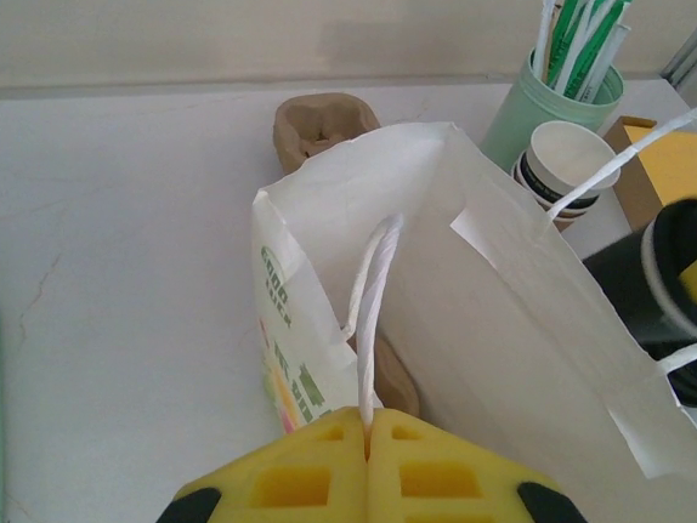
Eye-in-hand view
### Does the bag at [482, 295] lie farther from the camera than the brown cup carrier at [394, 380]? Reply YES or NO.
NO.

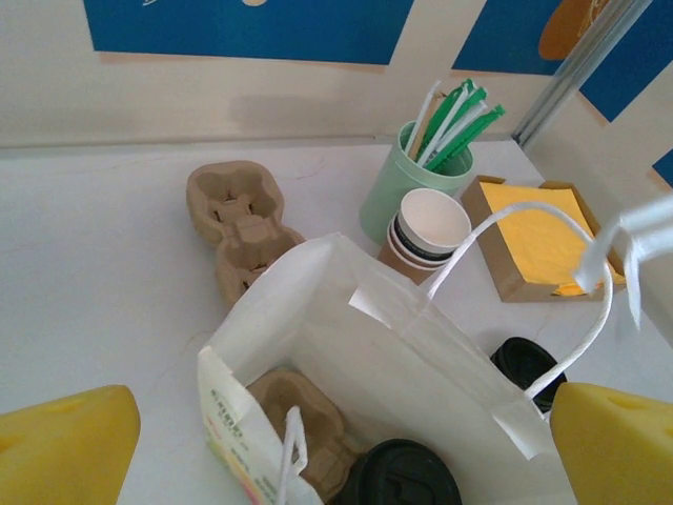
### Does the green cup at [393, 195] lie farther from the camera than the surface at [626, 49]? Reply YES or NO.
NO.

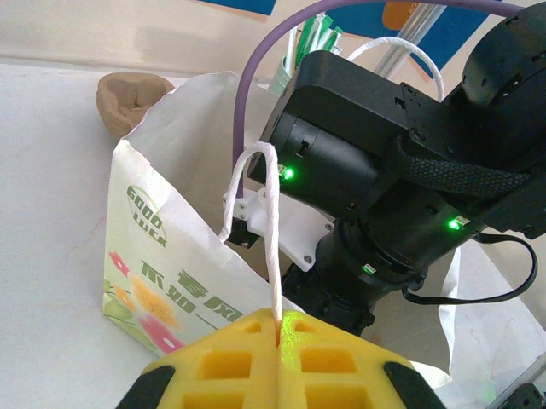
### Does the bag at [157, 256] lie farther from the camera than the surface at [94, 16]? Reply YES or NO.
NO.

